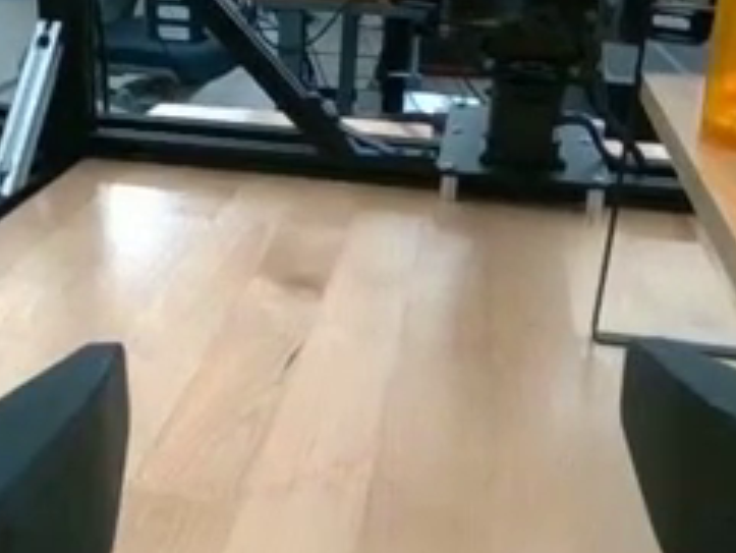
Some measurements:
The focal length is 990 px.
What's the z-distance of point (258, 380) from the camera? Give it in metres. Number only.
0.486
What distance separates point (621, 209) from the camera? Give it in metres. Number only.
0.759
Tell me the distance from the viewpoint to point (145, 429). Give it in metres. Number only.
0.438
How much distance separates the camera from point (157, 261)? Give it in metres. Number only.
0.613
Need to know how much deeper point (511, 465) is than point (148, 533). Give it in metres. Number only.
0.061
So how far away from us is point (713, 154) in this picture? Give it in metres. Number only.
0.368
